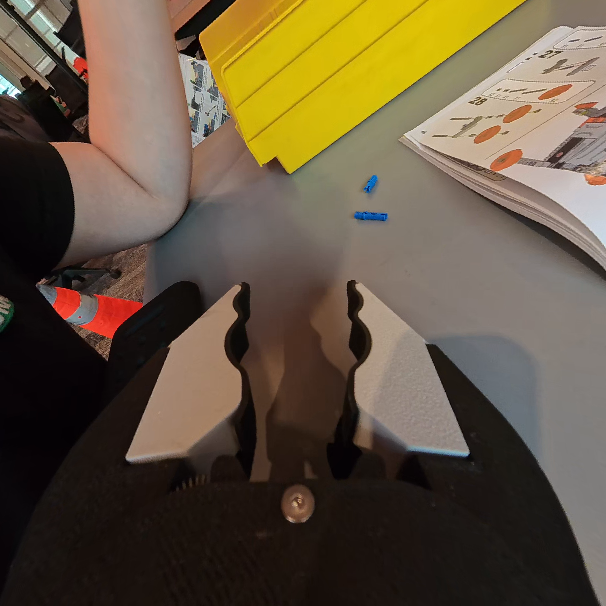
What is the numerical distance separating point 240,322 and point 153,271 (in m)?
0.272

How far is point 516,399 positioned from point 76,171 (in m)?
0.380

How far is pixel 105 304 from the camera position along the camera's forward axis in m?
1.037

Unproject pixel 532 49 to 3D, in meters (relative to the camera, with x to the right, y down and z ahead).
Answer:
(0.166, -0.184, 0.209)

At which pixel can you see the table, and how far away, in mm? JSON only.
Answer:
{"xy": [439, 299], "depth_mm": 153}

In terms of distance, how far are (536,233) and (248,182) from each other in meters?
0.275

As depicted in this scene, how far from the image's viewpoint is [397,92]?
0.261 m

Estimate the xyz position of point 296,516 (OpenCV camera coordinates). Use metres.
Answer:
(-0.001, 0.041, 0.053)

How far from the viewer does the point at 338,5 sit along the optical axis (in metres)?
0.200

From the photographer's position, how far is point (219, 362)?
8.5 centimetres

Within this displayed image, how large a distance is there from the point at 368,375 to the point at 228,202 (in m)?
0.297

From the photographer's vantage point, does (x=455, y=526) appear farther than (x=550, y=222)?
No

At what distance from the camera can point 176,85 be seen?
0.271 meters

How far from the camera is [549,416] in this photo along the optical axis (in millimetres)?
109

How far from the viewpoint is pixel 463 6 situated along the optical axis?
229mm

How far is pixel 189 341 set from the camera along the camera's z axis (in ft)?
0.307

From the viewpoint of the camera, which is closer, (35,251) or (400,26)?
(400,26)

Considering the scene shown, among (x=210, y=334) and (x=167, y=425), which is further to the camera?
(x=210, y=334)
